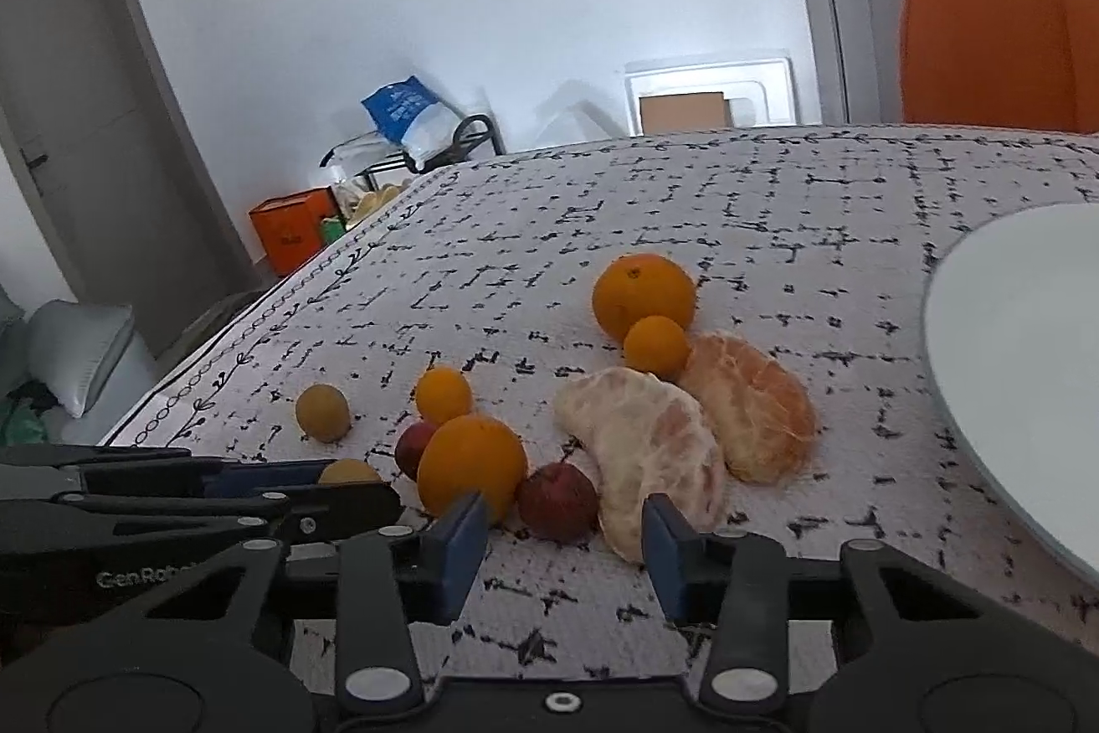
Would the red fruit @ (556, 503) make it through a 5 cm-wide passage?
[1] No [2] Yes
2
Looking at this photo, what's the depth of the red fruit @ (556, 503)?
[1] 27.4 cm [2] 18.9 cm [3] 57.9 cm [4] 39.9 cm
2
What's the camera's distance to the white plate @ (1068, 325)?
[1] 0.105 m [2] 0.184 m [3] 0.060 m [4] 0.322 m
2
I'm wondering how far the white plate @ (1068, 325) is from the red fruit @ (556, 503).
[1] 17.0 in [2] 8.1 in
2
